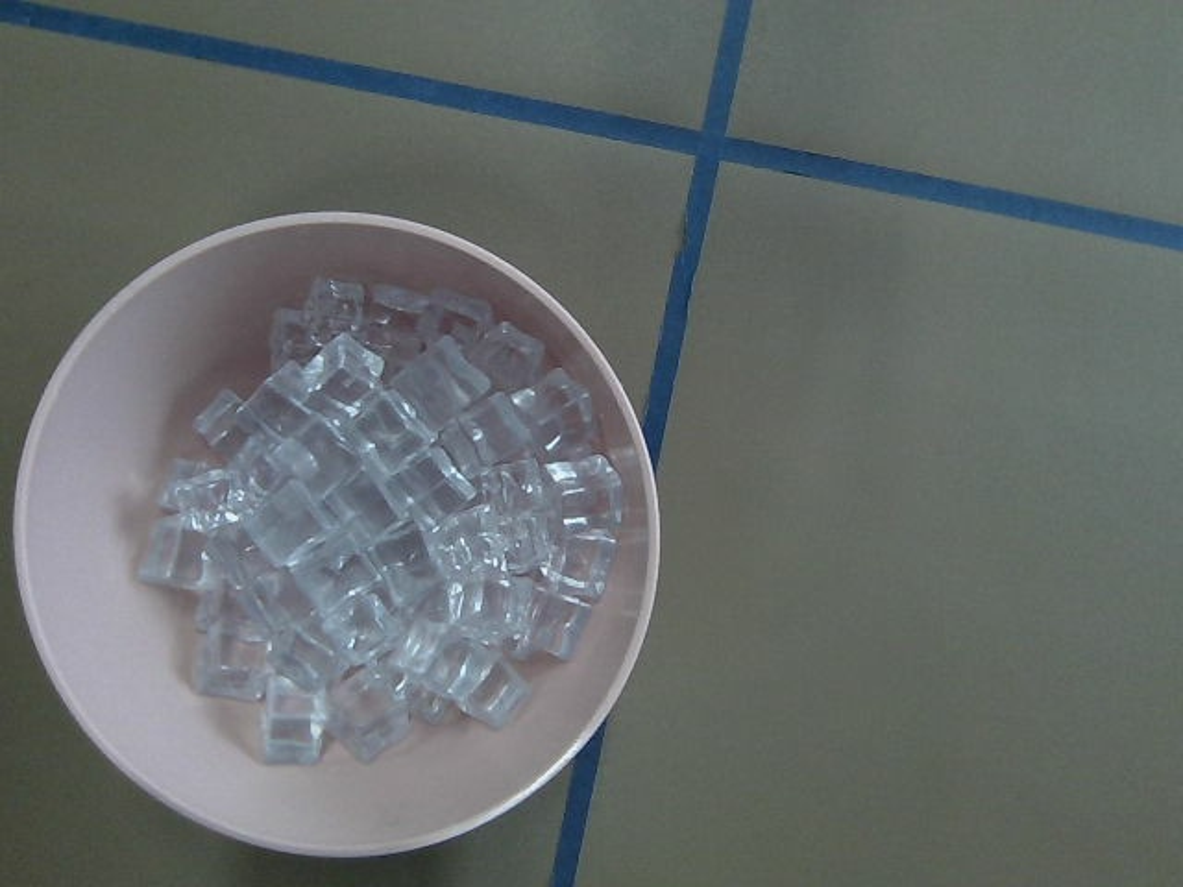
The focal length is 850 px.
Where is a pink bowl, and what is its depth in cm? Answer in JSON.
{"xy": [178, 337], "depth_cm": 29.3}
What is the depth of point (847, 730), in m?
0.363
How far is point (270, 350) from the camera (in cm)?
32.2
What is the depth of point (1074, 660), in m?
0.361
